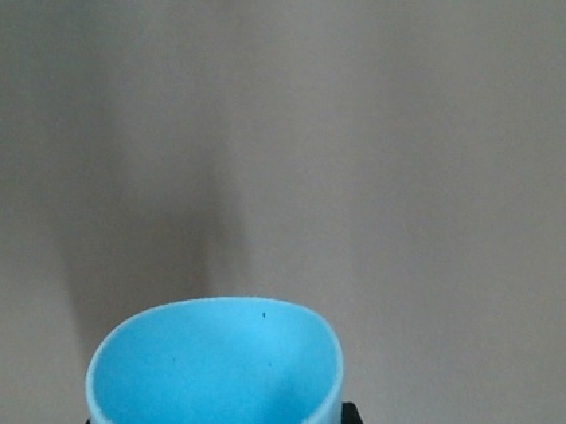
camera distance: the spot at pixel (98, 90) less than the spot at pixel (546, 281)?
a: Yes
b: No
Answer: a
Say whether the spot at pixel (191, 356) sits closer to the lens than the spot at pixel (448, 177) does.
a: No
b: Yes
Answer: b
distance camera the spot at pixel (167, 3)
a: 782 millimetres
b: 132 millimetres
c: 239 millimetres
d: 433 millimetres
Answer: c
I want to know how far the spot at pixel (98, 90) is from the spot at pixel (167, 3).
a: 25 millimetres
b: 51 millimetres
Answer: b
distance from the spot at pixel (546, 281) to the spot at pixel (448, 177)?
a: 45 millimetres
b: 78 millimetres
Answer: b
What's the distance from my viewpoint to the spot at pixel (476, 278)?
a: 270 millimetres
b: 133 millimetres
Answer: a
